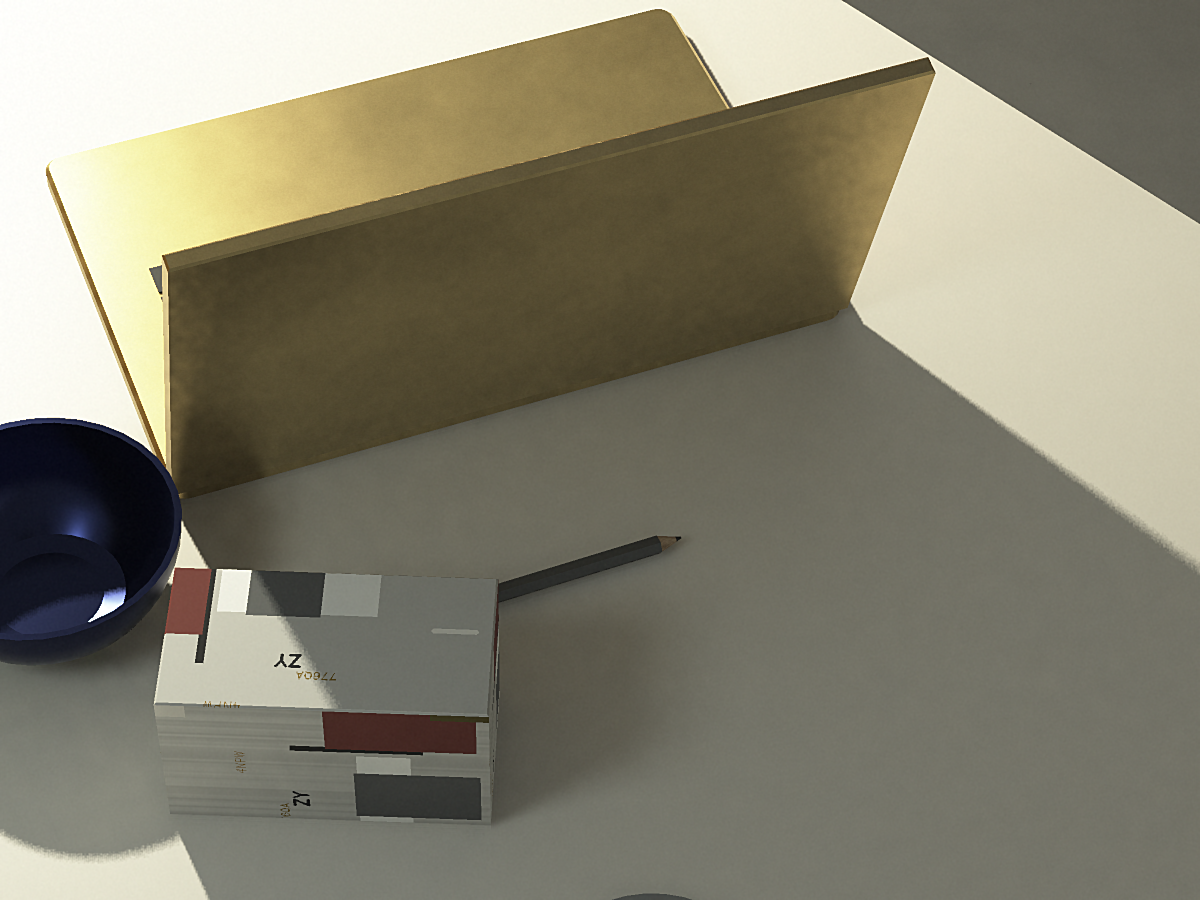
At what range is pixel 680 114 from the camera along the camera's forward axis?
1.53 metres

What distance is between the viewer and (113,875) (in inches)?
49.39

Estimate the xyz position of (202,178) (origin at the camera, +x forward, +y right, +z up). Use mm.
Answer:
(1493, -186, 127)

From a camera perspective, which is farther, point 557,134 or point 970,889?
point 557,134

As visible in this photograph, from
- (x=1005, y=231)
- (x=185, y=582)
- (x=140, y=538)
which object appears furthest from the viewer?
(x=1005, y=231)

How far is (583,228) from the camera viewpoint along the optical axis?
1287 millimetres

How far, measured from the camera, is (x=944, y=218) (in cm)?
150.1

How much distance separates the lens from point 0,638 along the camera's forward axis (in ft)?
4.16

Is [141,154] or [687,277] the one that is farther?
[141,154]

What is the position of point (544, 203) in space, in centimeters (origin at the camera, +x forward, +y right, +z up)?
(125.6, -2.2, 9.7)

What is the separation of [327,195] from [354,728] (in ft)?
1.14

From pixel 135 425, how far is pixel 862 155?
1.128 ft

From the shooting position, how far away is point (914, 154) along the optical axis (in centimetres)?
152.9

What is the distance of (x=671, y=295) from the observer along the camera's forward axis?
4.503 ft

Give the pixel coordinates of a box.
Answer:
[330,696]

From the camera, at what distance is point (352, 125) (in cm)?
151.8

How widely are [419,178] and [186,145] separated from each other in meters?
0.11

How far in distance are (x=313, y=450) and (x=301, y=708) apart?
0.19 m
